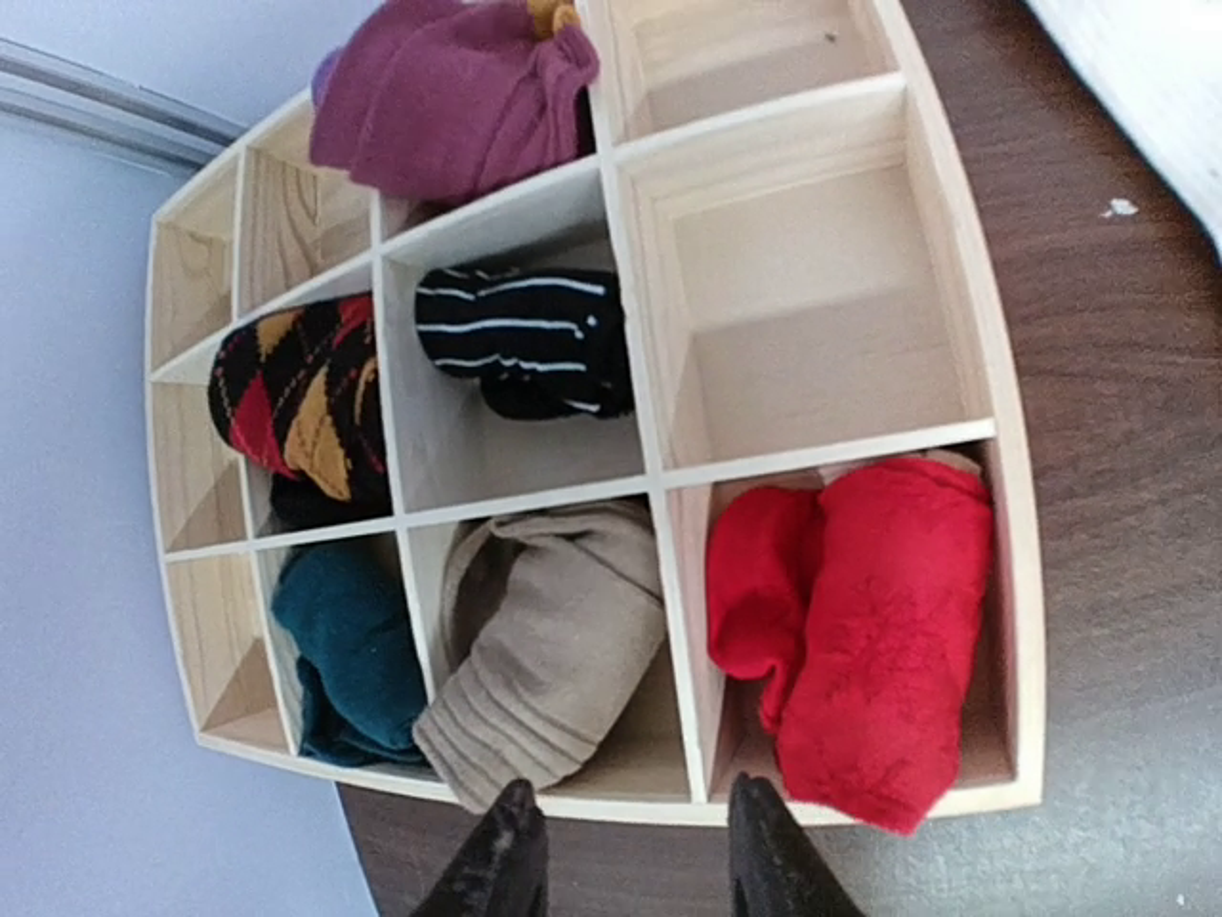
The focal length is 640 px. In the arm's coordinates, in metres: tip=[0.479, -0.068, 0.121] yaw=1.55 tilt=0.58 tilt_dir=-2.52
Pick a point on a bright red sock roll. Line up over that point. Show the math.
Bright red sock roll: pixel (867, 740)
Going straight down, the gripper lands at: (739, 684)
Error right in the picture ≈ 0.034 m
Error up in the picture ≈ -0.006 m
Picture right, in the arm's axes = (cos(yaw), sin(yaw)) = (cos(1.55), sin(1.55)) = (0.021, 1.000)
Picture up, in the arm's axes = (-sin(yaw), cos(yaw)) = (-1.000, 0.021)
Move = error right * picture right + error up * picture up = 0.034 * (0.021, 1.000) + (-0.006) * (-1.000, 0.021) = (0.007, 0.034) m
New position = tip + move = (0.479, -0.068) + (0.007, 0.034) = (0.486, -0.034) m
Length of the move = sqrt(0.007^2 + 0.034^2) = 0.035 m
Lined up to begin with (within 0.02 m)? 0.035 >= 0.02, so no
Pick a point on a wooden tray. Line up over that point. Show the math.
Wooden tray: pixel (774, 195)
Going straight down, the gripper lands at: (739, 684)
Error right in the picture ≈ 0.007 m
Error up in the picture ≈ 0.143 m
Picture right, in the arm's axes = (cos(yaw), sin(yaw)) = (cos(1.55), sin(1.55)) = (0.021, 1.000)
Picture up, in the arm's axes = (-sin(yaw), cos(yaw)) = (-1.000, 0.021)
Move = error right * picture right + error up * picture up = 0.007 * (0.021, 1.000) + 0.143 * (-1.000, 0.021) = (-0.143, 0.010) m
New position = tip + move = (0.479, -0.068) + (-0.143, 0.010) = (0.336, -0.058) m
Length of the move = sqrt((-0.143)^2 + 0.010^2) = 0.143 m
Lined up to begin with (within 0.02 m)? 0.143 >= 0.02, so no
